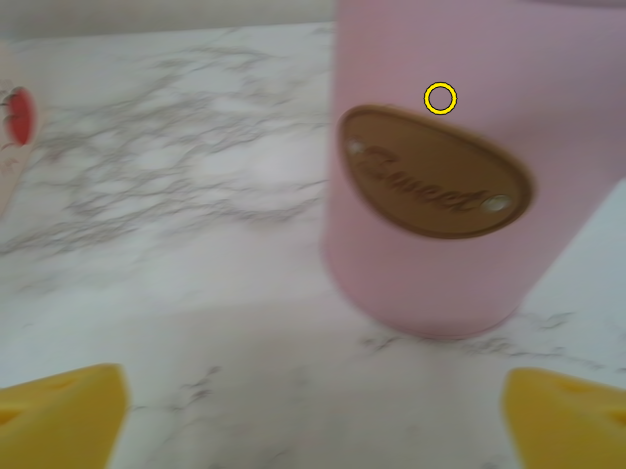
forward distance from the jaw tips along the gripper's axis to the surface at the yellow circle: 2.5 cm.
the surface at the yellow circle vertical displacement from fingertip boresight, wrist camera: Up by 6.4 cm.
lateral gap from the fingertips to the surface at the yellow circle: Right by 2.9 cm.
